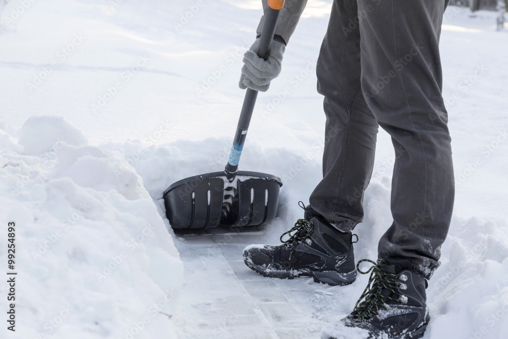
How far does the camera sit from the gray metal shovel shaft near (252, 93)? Round it. Don't use digits. One hundred ninety-six centimetres
What's the straight distance from pixel (408, 215) over to the gray metal shovel shaft near (252, 93)? Round it. Don't use digits. Sixty-one centimetres
How much distance separates the camera from the black shovel blade? Round it. Don't use digits. Two hundred seven centimetres
